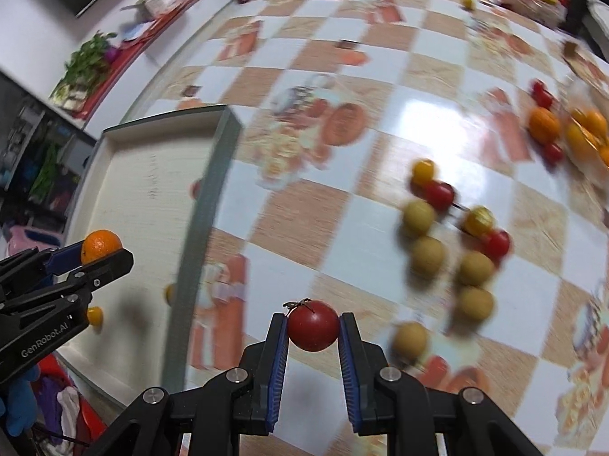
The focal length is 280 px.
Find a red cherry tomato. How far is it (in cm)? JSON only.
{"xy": [314, 326], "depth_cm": 10.9}
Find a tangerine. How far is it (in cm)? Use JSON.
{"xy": [101, 243], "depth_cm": 15.7}
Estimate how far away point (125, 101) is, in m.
1.11
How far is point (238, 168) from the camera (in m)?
0.24
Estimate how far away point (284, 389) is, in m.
0.19
